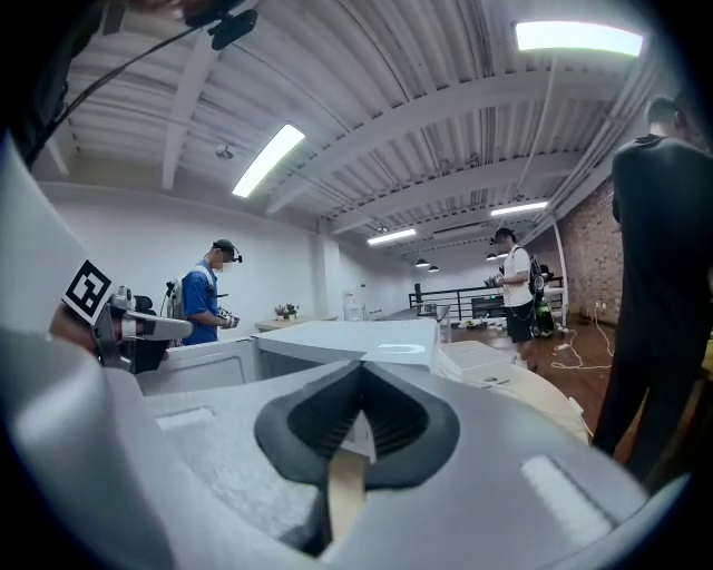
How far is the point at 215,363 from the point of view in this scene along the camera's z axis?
27.5cm

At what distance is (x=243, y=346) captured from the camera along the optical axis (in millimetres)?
327

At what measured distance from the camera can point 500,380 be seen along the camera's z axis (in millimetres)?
382
